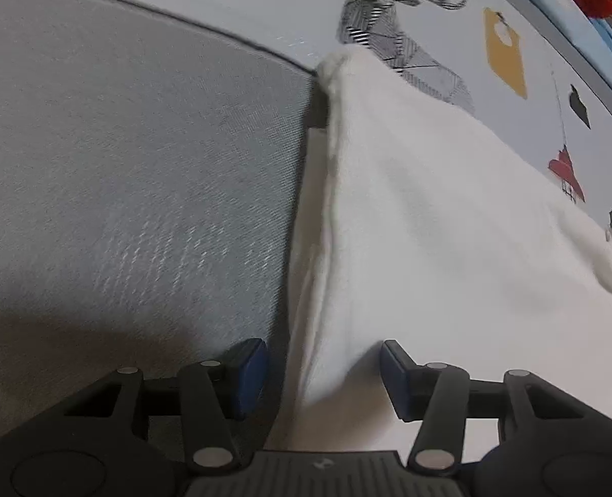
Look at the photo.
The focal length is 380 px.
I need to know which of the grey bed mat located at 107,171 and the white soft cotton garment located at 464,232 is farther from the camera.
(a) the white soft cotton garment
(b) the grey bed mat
a
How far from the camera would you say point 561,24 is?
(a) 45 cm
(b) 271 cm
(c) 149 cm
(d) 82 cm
a
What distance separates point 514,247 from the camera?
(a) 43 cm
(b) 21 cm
b
